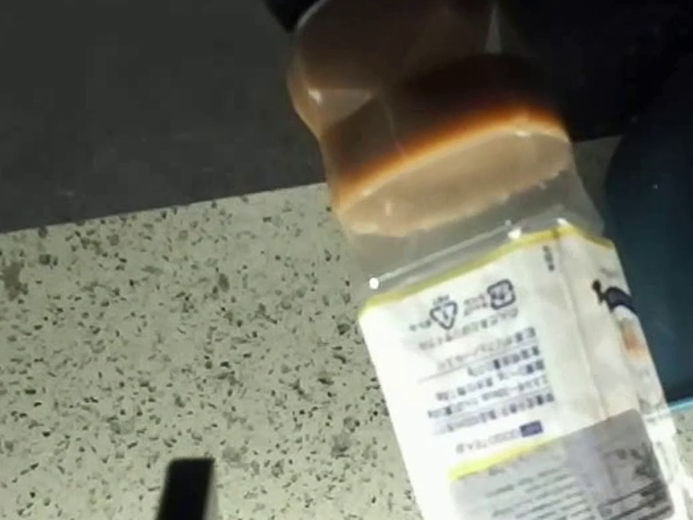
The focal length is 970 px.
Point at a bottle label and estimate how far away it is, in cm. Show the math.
Location: (500, 340)
Edges: (403, 452), (645, 375)
Apparent size = √((645 - 403)² + (452 - 375)²) = 254 px
Actual size ≈ 5.9 cm
Distance = focal length · actual size / apparent size = 970 · 5.9 / 254 = 22.5 cm
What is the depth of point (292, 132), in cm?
33.4
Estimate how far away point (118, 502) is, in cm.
40.8
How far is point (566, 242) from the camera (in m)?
0.22
